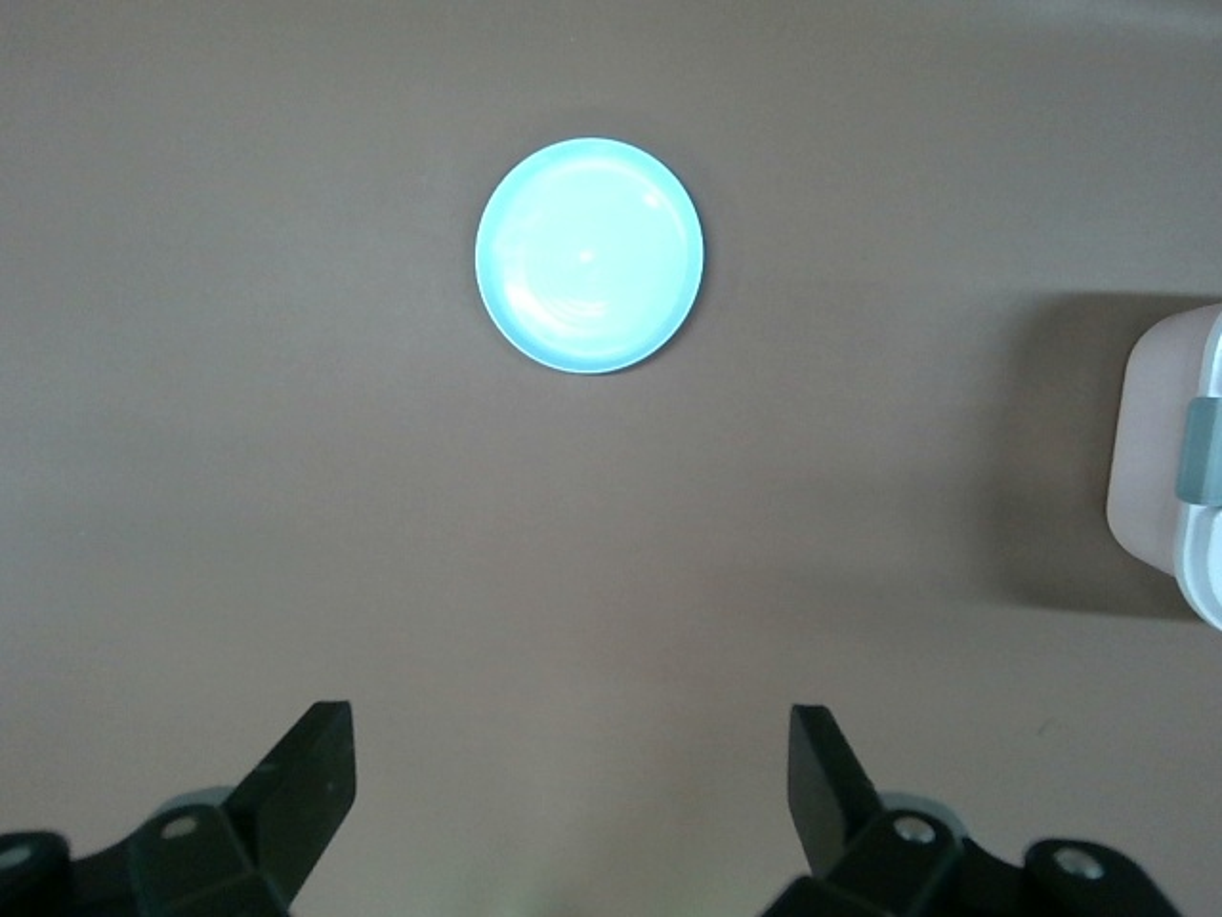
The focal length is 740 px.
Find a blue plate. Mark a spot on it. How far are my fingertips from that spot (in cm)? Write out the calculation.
Where the fingertips would meet: pixel (570, 746), depth ≈ 16.4 cm
Blue plate: pixel (587, 253), depth ≈ 60.6 cm
Forward = object depth - fingertip depth = 60.6 - 16.4 = 44.2 cm
Right of the fingertips ≈ -1.4 cm
Down from the fingertips ≈ -23.7 cm
Distance = sqrt(forward^2 + right^2 + down^2) = sqrt(44.2^2 + (-1.4)^2 + (-23.7)^2) = 50.2 cm
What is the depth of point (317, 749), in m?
0.133
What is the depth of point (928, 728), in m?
0.634
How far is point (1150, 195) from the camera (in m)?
0.566
